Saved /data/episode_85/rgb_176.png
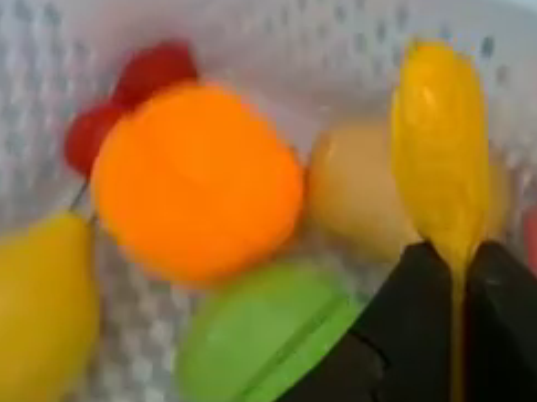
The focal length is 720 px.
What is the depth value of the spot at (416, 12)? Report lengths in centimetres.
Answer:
It's roughly 16.3 centimeters from the lens.
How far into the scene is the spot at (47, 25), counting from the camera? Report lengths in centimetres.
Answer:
About 20.1 centimeters.
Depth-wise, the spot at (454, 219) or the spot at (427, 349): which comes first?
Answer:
The spot at (427, 349), I think.
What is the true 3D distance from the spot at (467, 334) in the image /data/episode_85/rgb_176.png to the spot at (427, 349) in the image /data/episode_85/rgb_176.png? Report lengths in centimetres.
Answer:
Around 1.9 centimeters.
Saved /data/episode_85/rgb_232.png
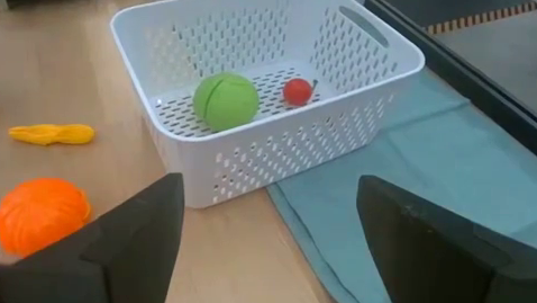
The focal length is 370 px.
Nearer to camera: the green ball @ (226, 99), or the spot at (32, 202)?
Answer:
It looks like the spot at (32, 202) is nearer.
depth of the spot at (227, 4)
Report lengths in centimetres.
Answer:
Maybe 30.6 centimeters.
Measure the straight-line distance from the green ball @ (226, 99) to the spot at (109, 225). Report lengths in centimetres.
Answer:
It's about 22.0 centimeters.
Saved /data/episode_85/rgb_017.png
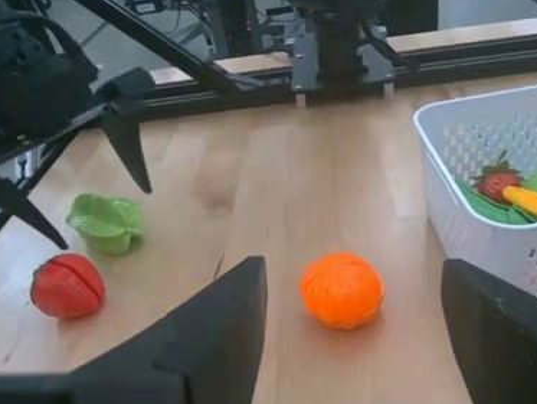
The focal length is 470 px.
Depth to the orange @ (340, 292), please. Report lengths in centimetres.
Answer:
Roughly 28.5 centimeters from the viewpoint.
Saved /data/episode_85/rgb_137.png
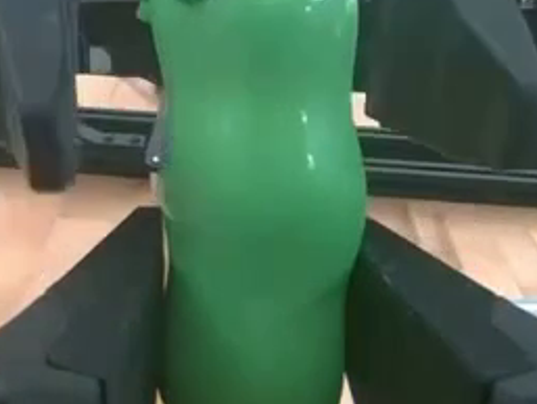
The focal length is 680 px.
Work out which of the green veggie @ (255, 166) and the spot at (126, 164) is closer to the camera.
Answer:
The green veggie @ (255, 166) sits closer.
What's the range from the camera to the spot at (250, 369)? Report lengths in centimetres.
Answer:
About 8.5 centimeters from the camera.
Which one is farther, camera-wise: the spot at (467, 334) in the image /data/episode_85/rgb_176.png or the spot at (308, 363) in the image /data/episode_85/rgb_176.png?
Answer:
That would be the spot at (308, 363) in the image /data/episode_85/rgb_176.png.
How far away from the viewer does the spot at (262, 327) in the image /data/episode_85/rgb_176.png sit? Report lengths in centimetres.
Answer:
The depth is 17.0 centimeters.
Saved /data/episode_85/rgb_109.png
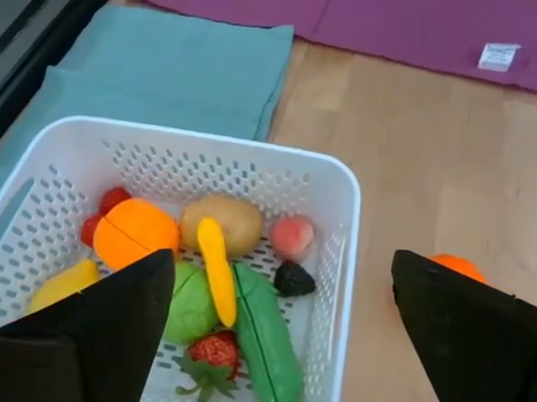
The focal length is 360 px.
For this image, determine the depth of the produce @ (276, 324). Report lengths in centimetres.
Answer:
Around 21.5 centimeters.
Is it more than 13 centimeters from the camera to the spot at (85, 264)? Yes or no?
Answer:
yes
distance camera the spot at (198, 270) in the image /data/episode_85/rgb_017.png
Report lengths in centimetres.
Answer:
I'd estimate 37.5 centimeters.
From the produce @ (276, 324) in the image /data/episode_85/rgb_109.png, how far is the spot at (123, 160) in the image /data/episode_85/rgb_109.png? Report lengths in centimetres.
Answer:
Best guess: 14.9 centimeters.
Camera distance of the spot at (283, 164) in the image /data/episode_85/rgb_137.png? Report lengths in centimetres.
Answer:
That's 7.7 centimeters.
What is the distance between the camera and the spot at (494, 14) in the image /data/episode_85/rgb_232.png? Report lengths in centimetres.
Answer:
Depth: 236.3 centimeters.
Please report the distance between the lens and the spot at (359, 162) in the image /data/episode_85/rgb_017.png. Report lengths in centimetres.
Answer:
45.5 centimeters or so.
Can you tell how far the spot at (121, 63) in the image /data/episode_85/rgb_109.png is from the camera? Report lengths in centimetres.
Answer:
Around 36.0 centimeters.
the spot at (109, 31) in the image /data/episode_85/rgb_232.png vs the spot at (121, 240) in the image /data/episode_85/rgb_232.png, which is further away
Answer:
The more distant is the spot at (109, 31) in the image /data/episode_85/rgb_232.png.
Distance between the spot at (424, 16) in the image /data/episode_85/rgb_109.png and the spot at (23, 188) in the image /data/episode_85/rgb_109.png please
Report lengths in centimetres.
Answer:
The distance is about 40.5 centimeters.
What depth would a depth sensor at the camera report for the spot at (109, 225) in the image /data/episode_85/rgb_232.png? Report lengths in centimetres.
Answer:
That's 7.0 centimeters.
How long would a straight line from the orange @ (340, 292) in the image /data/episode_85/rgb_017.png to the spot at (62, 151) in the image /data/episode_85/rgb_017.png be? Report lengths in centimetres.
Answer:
About 44.6 centimeters.
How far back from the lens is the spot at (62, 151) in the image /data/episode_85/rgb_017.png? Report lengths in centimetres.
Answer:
Around 59.9 centimeters.
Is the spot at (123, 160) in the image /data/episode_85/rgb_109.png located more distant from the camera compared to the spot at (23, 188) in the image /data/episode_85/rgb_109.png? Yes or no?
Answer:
yes
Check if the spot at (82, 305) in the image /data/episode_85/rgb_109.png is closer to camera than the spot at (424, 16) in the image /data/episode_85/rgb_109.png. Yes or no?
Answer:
yes
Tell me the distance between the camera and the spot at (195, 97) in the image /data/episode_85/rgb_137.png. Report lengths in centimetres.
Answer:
Its depth is about 7.8 centimeters.
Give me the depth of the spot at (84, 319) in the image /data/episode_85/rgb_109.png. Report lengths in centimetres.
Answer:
I'd estimate 6.2 centimeters.
